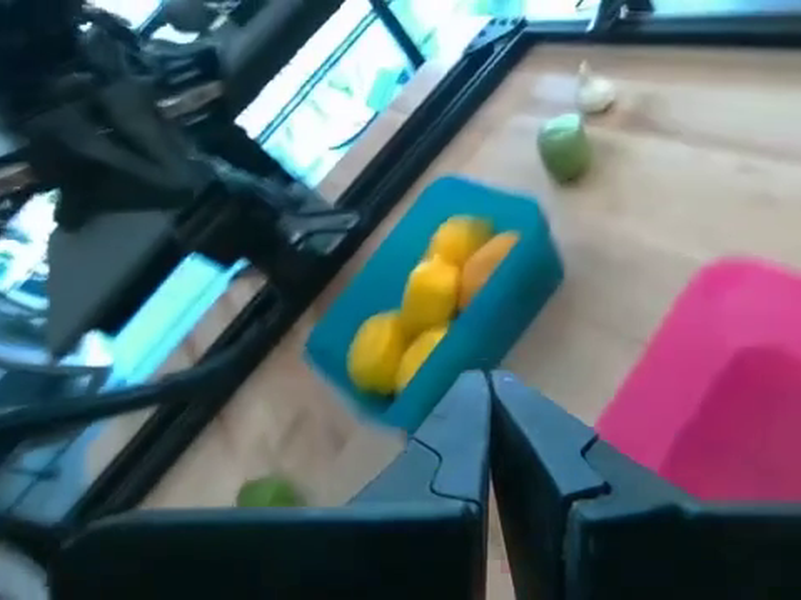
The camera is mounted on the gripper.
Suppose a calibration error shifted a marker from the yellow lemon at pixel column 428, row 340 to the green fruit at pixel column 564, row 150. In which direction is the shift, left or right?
right
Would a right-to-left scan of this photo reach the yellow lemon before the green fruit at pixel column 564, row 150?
no
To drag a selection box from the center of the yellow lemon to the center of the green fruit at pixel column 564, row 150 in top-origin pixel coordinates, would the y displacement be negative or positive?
negative
